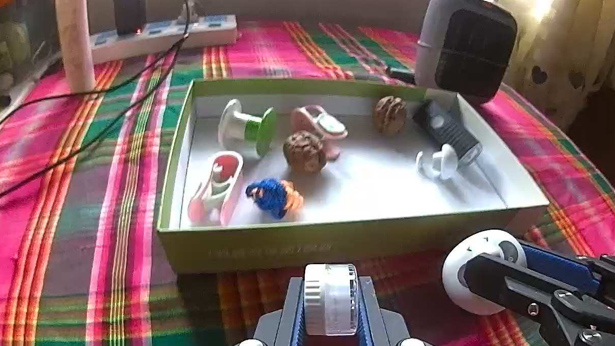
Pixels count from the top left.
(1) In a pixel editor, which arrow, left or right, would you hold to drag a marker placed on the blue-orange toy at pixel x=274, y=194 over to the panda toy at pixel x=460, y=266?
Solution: Right.
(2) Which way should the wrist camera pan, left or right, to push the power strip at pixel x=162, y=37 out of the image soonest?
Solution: Right.
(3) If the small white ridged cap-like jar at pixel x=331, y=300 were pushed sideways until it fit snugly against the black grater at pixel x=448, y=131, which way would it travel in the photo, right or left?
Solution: Right.
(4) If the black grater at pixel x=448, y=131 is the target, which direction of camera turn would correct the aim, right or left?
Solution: Right.
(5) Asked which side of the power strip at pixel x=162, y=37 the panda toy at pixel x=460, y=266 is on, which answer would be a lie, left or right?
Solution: Left.
